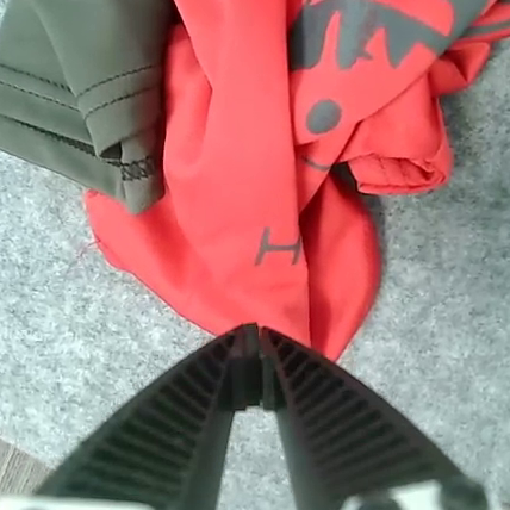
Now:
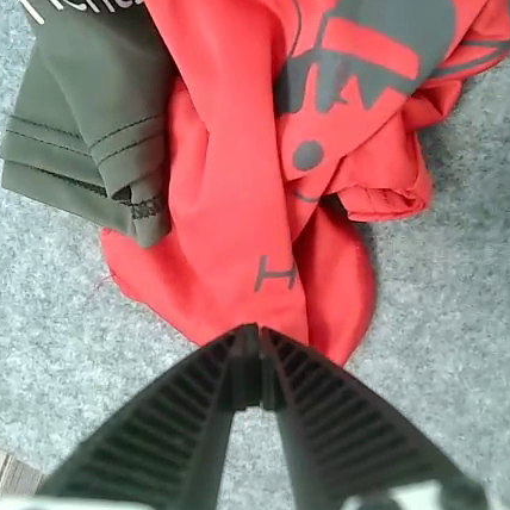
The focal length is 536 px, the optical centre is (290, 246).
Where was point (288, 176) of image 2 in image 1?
[300, 140]
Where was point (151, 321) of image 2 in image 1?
[138, 292]
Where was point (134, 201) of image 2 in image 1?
[124, 161]
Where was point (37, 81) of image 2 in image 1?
[18, 22]
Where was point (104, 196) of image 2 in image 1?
[91, 154]
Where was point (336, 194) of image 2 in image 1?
[347, 163]
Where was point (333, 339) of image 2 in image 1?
[334, 319]
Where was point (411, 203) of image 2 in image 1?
[429, 176]
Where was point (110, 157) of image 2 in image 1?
[99, 109]
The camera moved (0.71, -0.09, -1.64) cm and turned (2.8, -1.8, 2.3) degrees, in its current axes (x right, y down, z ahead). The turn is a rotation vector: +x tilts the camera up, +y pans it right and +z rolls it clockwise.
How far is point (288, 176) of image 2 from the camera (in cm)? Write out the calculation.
Match in image 1: (300, 140)
Lens distortion: small
Without the rotation = (300, 140) rotated by (-2.8, 1.8, -2.3) degrees = (313, 166)
Disparity in x = 313 − 288 = 25 px
Pixels from centre = 313 − 290 = 23 px
Depth = (focal length × move right − pixels from centre × move ahead) ÷ disparity = (536 × 0.71 − 23 × (-1.64)) ÷ 25 = (380.56 − (-37.72)) ÷ 25 = 418.28 ÷ 25 = 16.7 cm
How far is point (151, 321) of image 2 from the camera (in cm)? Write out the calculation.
Match in image 1: (138, 292)
Lens distortion: small
Without the rotation = (138, 292) rotated by (-2.8, 1.8, -2.3) degrees = (158, 324)
Disparity in x = 158 − 151 = 7 px, too small to triangulate
Depth by eye ≈ 25.1 cm
